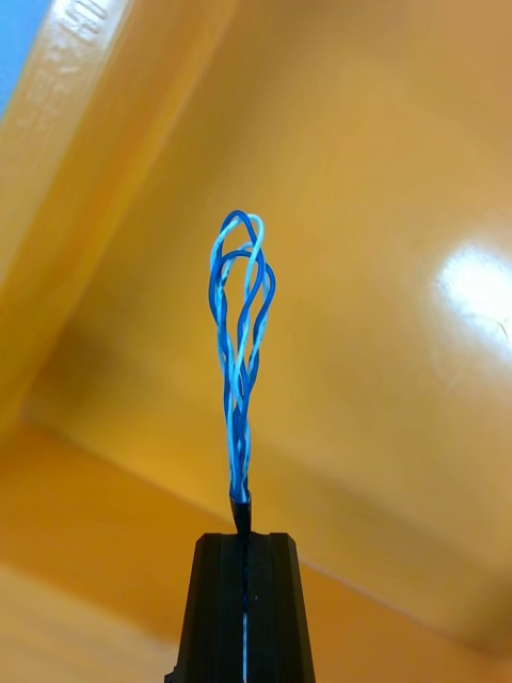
[request] Camera distance of the surface at (307,38)? Reply in plain English.
[reply] Roughly 15 centimeters from the viewpoint.
[request] The surface at (427,414) closer than 30 centimeters to the lens? Reply YES or NO.
[reply] YES
[request] For this image, determine the depth of the surface at (139,220). Reply in plain English.
[reply] That's 16 centimeters.
[request] camera to the surface at (495,360) longer than camera to the surface at (320,60)? Reply YES or NO.
[reply] YES
